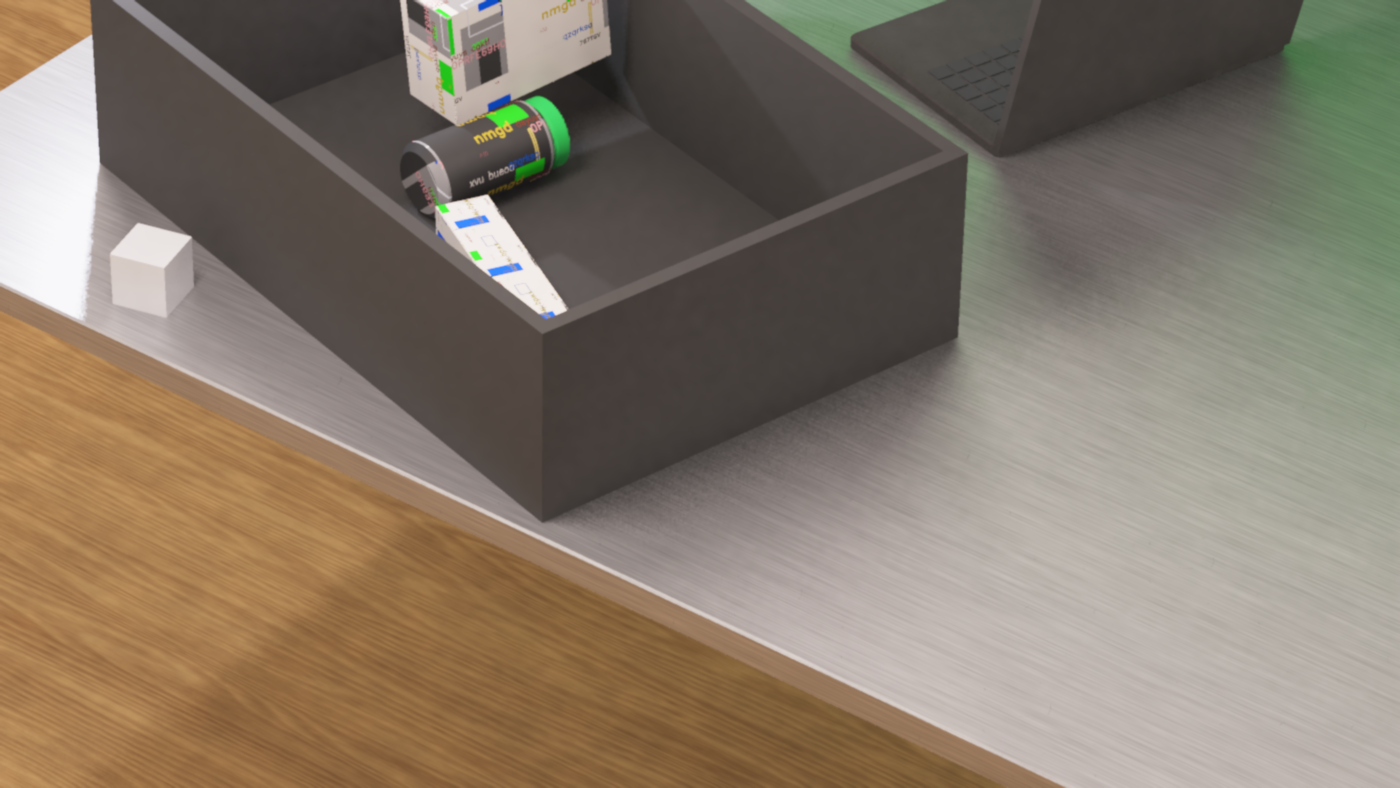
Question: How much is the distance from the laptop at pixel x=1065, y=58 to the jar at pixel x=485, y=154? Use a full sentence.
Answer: The segment joining the laptop at pixel x=1065, y=58 and the jar at pixel x=485, y=154 has a length of 0.47 m.

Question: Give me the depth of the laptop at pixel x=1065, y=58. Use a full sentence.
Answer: The picture puts the laptop at pixel x=1065, y=58 at a depth of 4.35 m.

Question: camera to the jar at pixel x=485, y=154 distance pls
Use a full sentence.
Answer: Along the camera's viewing axis, the jar at pixel x=485, y=154 is 4.29 m out.

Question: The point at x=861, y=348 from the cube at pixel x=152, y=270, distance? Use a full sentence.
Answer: The straight-line distance between the point at x=861, y=348 and the cube at pixel x=152, y=270 is 0.55 m.

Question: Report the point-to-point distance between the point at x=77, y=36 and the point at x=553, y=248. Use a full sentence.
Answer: Measured in 3D, the distance from the point at x=77, y=36 to the point at x=553, y=248 is 1.74 m.

